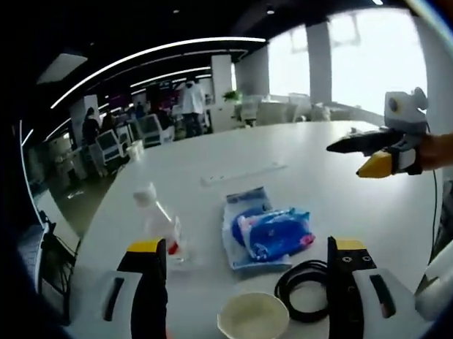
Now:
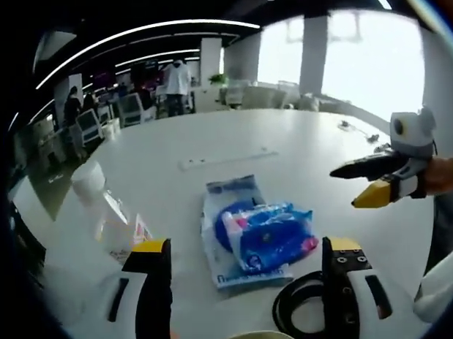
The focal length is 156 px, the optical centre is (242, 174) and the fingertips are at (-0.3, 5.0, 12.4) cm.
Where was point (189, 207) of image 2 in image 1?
[212, 215]
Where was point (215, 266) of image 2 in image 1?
[231, 256]
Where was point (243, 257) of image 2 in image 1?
[252, 248]
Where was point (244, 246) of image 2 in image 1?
[252, 239]
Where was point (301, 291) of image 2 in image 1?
[299, 276]
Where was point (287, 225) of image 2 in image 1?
[289, 224]
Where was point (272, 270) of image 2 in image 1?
[275, 259]
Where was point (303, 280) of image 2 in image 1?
[302, 268]
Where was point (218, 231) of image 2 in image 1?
[234, 230]
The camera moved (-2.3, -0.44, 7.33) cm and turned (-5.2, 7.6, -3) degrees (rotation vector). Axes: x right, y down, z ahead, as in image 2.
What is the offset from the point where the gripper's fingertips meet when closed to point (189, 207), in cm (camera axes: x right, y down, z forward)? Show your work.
Same point in image 1: (212, 215)
Lens distortion: small
Corrected for the turn = (212, 215) rotated by (5.2, -7.6, 3) degrees = (189, 199)
Shift in y = 199 - 207 = -8 px, too small to triangulate
Depth ~ 28.3 cm
Right of the camera ~ -10.1 cm
Down from the camera ~ 6.3 cm
From the fingertips = (right, down, depth) - fingertips = (-10.1, 6.3, 28.3) - (-0.3, 5.0, 12.4) = (-9.8, 1.3, 15.9) cm
Between the fingers? no
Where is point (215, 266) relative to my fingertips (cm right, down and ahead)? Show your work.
Same point in image 1: (231, 256)
Lens distortion: too large to triangulate
Depth ~ 18.2 cm
Right of the camera ~ -3.6 cm
Down from the camera ~ 12.5 cm
From the fingertips = (right, down, depth) - fingertips = (-3.6, 12.5, 18.2) - (-0.3, 5.0, 12.4) = (-3.3, 7.5, 5.8) cm
Between the fingers? no
